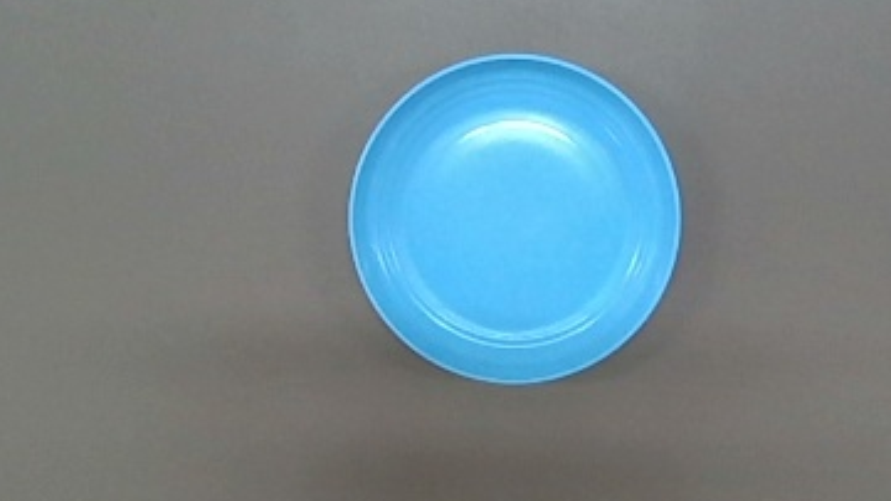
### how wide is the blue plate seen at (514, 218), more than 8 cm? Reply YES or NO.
YES

